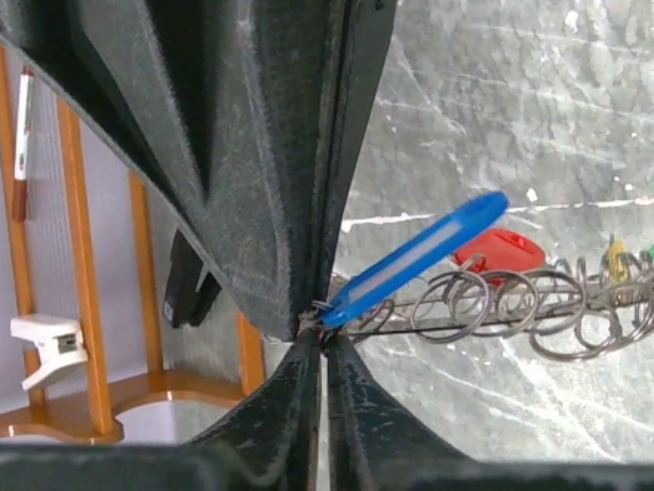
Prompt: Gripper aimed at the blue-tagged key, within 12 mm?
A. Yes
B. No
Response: B. No

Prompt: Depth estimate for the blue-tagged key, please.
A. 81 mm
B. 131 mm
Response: B. 131 mm

